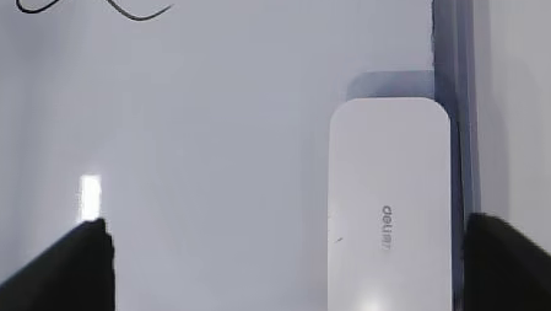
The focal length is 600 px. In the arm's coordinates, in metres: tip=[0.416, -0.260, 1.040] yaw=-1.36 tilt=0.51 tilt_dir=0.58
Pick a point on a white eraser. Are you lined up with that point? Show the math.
White eraser: at (389, 226)
Spot straight below the gripper: (352, 195)
Error right in the picture ≈ 0.018 m
Error up in the picture ≈ -0.015 m
Picture right, in the arm's axes = (cos(yaw), sin(yaw)) = (cos(-1.36), sin(-1.36)) = (0.209, -0.978)
Picture up, in the arm's axes = (-sin(yaw), cos(yaw)) = (0.978, 0.209)
Move = error right × picture right + error up × picture up = 0.018 × (0.209, -0.978) + (-0.015) × (0.978, 0.209) = (-0.011, -0.021) m
New position = tip + move = (0.416, -0.260) + (-0.011, -0.021) = (0.405, -0.281) m
Distance to move = √((-0.011)² + (-0.021)²) = 0.024 m
Lined up (within 0.02 m)? 0.024 ≥ 0.02, so no
